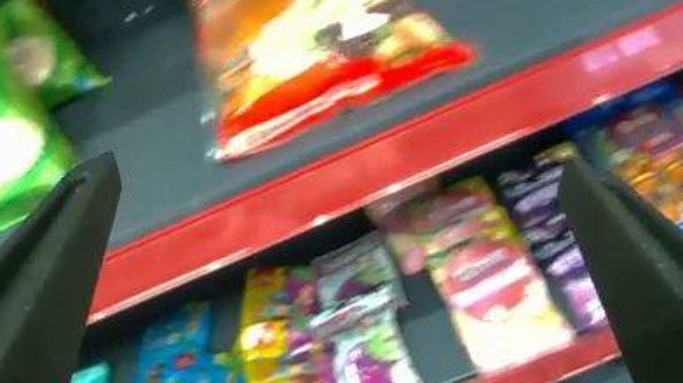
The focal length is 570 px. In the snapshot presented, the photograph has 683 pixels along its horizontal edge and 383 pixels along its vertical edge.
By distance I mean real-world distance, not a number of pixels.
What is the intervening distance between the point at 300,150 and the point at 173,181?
0.09 meters

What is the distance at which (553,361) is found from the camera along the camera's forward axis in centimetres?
67.0

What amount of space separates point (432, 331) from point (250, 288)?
0.26m

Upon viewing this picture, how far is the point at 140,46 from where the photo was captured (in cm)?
55.1

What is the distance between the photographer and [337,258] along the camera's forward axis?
0.82m

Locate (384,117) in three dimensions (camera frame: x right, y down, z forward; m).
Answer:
(0.026, -0.047, 0.373)

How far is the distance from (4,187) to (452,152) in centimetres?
32.0

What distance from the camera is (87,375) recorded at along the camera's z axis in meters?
0.77

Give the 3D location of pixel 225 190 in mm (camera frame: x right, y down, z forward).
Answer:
(-77, 0, 373)

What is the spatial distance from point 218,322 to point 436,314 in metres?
0.30

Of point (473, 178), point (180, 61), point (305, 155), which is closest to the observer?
point (305, 155)

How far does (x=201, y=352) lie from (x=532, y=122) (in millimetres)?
563

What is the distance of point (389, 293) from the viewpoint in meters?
0.73

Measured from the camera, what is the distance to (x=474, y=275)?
27.99 inches

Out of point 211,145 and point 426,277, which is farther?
point 426,277

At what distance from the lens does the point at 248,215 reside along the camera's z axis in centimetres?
37.1

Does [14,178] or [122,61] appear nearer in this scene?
[14,178]

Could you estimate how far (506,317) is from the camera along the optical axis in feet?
2.26

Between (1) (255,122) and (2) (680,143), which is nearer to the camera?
(1) (255,122)

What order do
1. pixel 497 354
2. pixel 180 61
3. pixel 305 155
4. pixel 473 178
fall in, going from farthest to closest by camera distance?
pixel 473 178 > pixel 497 354 > pixel 180 61 > pixel 305 155

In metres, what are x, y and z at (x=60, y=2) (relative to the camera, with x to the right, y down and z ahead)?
(-0.279, -0.187, 0.554)

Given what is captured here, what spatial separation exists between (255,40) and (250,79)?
2.6 cm

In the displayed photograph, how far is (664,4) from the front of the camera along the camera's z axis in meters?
0.37
